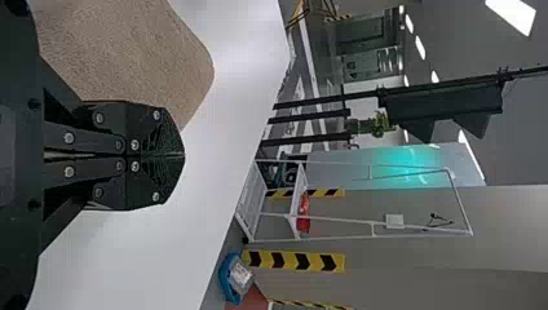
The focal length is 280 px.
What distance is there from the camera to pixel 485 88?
6.084ft

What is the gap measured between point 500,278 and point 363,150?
4.747ft

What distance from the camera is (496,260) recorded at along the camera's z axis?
66.83 inches

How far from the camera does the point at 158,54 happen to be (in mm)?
249

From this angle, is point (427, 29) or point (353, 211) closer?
point (353, 211)

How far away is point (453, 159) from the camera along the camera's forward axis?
97.30 inches

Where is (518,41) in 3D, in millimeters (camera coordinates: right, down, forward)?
(3149, -1465, 3644)

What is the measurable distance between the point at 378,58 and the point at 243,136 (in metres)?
10.375

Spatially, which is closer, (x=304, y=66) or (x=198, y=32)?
(x=198, y=32)

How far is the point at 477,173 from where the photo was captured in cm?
230.4

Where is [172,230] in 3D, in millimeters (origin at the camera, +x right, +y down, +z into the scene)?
(-120, 87, 317)

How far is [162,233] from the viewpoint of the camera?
0.302 metres

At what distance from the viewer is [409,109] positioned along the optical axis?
79.43 inches

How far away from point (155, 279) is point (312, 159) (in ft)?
8.563

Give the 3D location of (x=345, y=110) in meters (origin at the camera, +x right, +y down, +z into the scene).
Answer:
(0.585, -0.376, 2.433)

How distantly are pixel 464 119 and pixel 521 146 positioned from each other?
8.777ft

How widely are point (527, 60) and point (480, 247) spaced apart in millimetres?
3102

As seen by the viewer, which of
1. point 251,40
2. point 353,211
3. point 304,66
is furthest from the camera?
point 304,66

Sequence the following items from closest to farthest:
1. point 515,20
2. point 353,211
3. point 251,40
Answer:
point 251,40, point 353,211, point 515,20

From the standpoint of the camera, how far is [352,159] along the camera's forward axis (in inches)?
107.69

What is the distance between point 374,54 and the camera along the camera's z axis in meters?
9.624

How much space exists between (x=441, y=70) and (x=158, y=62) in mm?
7355
